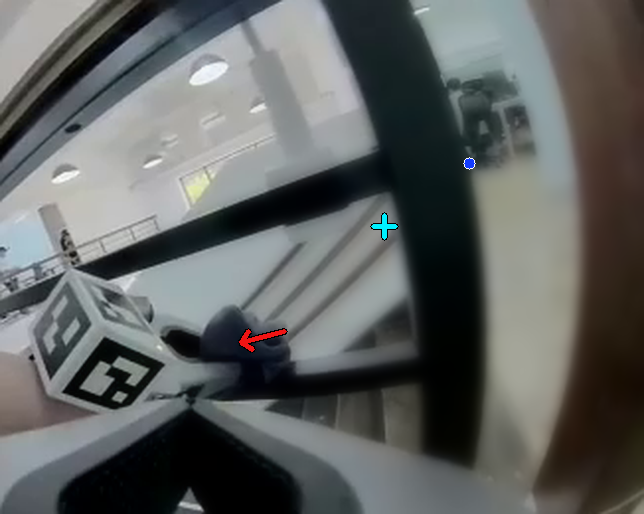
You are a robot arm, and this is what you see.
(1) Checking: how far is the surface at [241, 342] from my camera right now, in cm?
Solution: About 27.2 centimetres
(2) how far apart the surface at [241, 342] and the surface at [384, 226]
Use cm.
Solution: About 149.7 centimetres
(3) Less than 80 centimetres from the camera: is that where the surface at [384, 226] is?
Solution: No
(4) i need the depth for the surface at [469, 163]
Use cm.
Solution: About 21.6 centimetres
